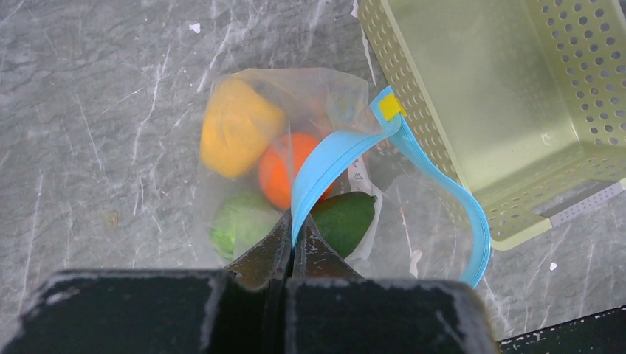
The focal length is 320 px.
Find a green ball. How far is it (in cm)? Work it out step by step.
Position in the image: (246, 217)
Opposite edges: (214, 245), (265, 199)
Size in the image = √((265 - 214)² + (245 - 199)²) = 69 px
Actual size ≈ 6.4 cm
Distance = focal length · actual size / size in the image = 320 · 6.4 / 69 = 29.7 cm
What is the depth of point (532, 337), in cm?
38.7
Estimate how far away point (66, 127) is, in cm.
33.4
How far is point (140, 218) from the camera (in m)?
0.34
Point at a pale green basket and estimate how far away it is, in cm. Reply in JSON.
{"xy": [503, 68], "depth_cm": 37.4}
